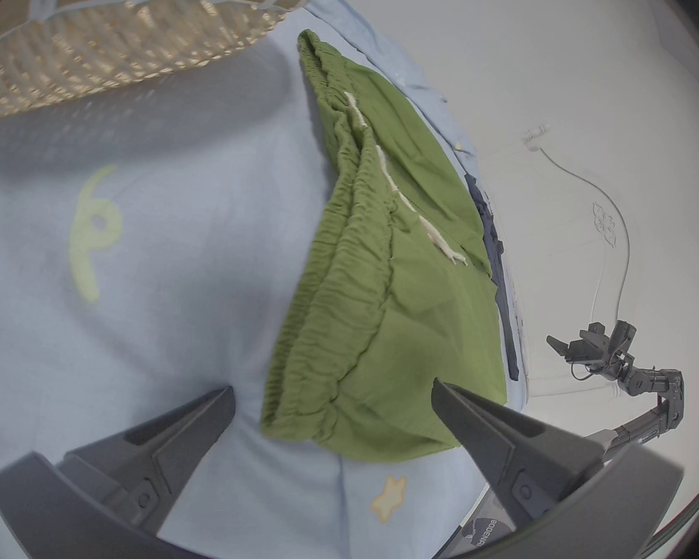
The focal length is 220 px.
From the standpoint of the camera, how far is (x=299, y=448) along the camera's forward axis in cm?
8.1

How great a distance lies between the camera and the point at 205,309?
0.071 metres

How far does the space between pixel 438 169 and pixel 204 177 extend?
233 mm

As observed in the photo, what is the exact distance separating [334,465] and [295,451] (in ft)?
0.088

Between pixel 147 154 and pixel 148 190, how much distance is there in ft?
0.065

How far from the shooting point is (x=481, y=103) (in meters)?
1.218

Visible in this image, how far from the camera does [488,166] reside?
1.146m

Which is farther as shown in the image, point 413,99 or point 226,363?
point 413,99

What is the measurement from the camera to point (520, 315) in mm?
855

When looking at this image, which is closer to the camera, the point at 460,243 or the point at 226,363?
the point at 226,363

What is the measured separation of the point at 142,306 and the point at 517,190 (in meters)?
1.453

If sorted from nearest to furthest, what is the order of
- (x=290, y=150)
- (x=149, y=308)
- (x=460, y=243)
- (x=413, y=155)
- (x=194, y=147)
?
1. (x=149, y=308)
2. (x=194, y=147)
3. (x=290, y=150)
4. (x=413, y=155)
5. (x=460, y=243)

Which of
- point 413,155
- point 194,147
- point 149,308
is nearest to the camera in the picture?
point 149,308

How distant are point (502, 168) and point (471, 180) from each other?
0.662 meters

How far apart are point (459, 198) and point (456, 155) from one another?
0.676 meters

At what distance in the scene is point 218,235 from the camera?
0.081m

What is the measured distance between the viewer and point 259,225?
97 mm

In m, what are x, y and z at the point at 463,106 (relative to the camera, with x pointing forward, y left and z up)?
(1.305, -0.910, 1.335)

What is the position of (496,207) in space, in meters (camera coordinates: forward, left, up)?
(1.062, -0.833, 0.404)

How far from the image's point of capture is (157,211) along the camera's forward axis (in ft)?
0.209

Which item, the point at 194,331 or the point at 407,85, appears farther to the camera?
the point at 407,85

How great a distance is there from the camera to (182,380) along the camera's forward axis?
0.192ft

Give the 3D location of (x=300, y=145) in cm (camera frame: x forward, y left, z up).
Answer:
(13.1, 3.2, 9.1)
